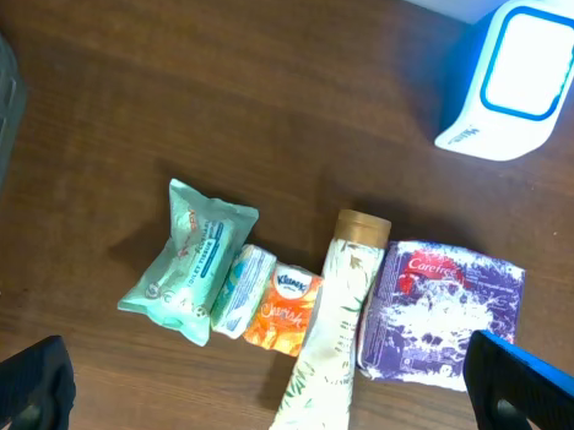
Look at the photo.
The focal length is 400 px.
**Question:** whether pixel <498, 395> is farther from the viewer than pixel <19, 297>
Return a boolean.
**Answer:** False

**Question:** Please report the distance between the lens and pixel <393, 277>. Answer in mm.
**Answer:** 345 mm.

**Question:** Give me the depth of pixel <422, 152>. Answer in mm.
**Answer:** 412 mm.

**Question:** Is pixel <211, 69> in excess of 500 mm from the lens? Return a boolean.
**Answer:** False

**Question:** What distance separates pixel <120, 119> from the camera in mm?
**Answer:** 361 mm.

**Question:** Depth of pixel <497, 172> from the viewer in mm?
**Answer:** 425 mm.

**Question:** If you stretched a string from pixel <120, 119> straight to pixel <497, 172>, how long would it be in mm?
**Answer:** 382 mm.

